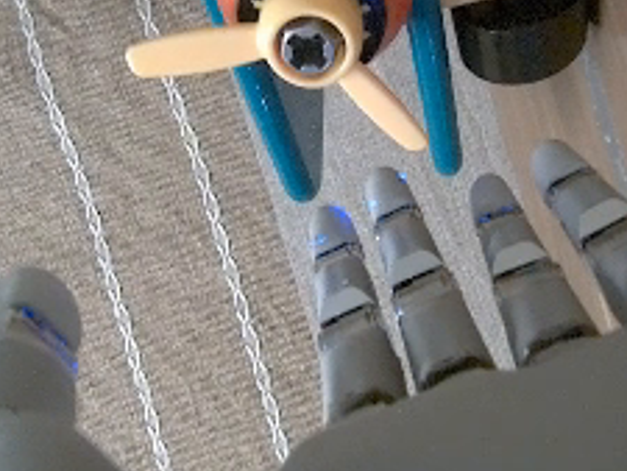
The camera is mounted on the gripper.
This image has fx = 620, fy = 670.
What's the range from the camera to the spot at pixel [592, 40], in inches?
10.7 inches

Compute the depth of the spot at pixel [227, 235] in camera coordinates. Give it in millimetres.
569 millimetres

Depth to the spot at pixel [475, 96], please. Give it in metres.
0.527 metres

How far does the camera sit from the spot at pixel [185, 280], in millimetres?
574 millimetres

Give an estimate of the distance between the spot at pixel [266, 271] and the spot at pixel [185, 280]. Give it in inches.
2.9 inches

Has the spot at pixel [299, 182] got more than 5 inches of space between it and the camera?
Yes

